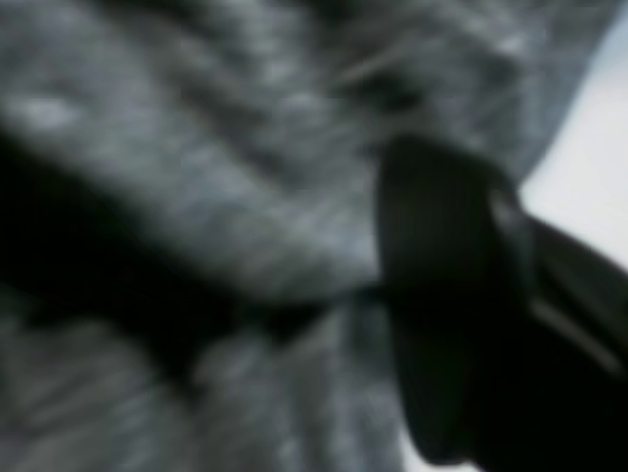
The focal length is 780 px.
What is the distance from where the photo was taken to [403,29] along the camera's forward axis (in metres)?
0.14

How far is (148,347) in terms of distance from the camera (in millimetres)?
116

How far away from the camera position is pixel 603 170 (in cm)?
17.9

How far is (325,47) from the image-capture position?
13.8cm

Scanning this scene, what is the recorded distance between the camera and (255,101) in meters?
0.13

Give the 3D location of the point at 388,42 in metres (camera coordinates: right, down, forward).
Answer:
(0.012, -0.033, 0.140)

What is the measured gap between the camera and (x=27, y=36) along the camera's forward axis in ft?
0.37

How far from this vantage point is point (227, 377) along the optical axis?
0.376 ft

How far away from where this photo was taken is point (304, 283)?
4.67 inches

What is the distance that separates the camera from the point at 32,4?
113mm

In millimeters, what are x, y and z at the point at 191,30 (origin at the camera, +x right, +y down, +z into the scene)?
(-20, -33, 126)
